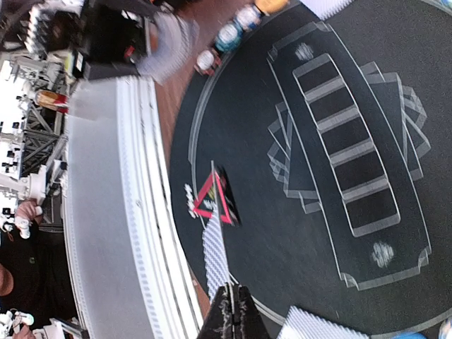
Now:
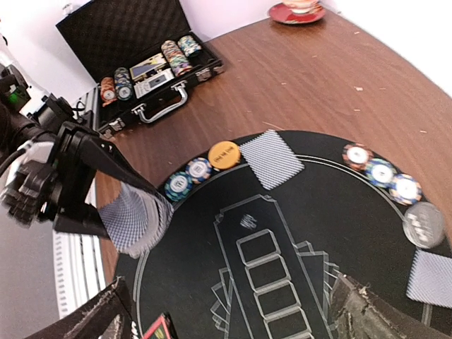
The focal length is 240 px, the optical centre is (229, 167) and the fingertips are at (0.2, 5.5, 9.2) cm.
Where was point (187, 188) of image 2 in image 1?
[238, 37]
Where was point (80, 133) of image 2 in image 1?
out of view
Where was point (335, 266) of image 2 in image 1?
[411, 91]
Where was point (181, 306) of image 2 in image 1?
[237, 157]
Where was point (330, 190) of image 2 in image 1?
[395, 11]
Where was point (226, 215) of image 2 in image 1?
[280, 53]
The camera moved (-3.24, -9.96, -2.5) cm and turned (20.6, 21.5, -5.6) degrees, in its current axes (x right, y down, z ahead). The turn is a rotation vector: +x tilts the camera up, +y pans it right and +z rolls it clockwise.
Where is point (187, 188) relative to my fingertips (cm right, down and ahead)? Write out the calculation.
Same point in image 1: (238, 37)
Lens distortion: too large to triangulate
Estimated depth: about 34.7 cm
Right of the camera = (x - centre x) * depth / focal length = (187 - 229) * 34.7 / 240 = -6.1 cm
Down from the camera = (y - centre y) * depth / focal length = (188 - 167) * 34.7 / 240 = 3.0 cm
Offset = (right, down, depth) - fingertips = (-6.1, 3.0, 34.7) - (0.2, 5.5, 9.2) = (-6.3, -2.5, 25.5) cm
If I closed now, would that point be between the fingertips? no
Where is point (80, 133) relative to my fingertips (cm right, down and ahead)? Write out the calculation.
Same point in image 1: out of view, so can't triangulate
Estimated depth: about 18.0 cm
Right of the camera: about -13.0 cm
Down from the camera: about -3.0 cm
Offset = (right, down, depth) - fingertips = (-13.0, -3.0, 18.0) - (0.2, 5.5, 9.2) = (-13.2, -8.5, 8.8) cm
If I closed now, would that point be between the fingertips? no
